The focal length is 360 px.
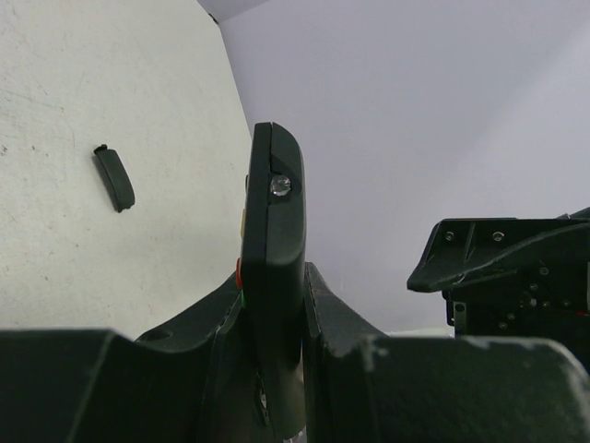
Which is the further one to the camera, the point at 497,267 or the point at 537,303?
the point at 537,303

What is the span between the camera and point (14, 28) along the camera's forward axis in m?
0.286

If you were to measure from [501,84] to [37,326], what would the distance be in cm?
89.2

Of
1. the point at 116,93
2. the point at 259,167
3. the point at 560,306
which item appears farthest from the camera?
the point at 116,93

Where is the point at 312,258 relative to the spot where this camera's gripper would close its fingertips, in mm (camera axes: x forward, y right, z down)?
(716, 52, 62)

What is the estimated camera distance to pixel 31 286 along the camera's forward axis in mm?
239

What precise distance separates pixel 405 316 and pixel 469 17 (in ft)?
2.198

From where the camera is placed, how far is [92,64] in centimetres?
36.6

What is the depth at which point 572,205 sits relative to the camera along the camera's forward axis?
2.454ft

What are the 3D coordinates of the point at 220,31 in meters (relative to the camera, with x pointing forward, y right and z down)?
(0.870, -0.175, -0.468)

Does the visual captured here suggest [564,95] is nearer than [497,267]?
No

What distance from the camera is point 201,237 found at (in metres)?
0.485

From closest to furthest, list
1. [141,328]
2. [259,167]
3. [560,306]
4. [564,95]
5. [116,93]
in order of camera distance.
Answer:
1. [259,167]
2. [560,306]
3. [141,328]
4. [116,93]
5. [564,95]

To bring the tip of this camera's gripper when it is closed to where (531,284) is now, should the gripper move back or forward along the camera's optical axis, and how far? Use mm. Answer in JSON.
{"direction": "forward", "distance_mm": 88}

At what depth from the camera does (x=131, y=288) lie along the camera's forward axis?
0.330 meters

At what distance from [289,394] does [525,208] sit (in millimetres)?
831

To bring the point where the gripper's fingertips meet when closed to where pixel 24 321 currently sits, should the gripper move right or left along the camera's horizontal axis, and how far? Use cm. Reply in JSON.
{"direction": "left", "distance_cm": 16.6}

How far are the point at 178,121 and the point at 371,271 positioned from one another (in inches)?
21.07

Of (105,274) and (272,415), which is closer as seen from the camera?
(272,415)

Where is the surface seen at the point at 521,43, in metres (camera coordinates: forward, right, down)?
(0.756, 0.482, -0.384)

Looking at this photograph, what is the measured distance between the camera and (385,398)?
3.0 centimetres

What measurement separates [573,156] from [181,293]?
0.817m

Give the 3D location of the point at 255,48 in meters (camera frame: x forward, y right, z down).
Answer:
(0.897, -0.093, -0.440)

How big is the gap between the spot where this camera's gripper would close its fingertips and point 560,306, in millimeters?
197

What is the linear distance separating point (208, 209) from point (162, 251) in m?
0.148

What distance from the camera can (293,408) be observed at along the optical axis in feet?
0.353

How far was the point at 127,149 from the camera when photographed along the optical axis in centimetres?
38.3
